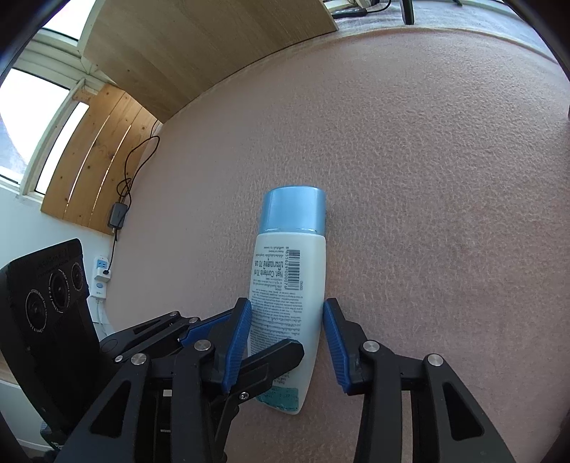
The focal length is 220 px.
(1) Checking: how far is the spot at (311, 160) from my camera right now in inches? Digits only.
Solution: 6.5
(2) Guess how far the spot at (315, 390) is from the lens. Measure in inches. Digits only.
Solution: 4.7
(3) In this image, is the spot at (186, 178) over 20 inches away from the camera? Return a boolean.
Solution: False
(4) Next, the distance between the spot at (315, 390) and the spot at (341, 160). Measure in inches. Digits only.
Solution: 6.4
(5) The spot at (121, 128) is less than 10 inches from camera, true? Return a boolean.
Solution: False
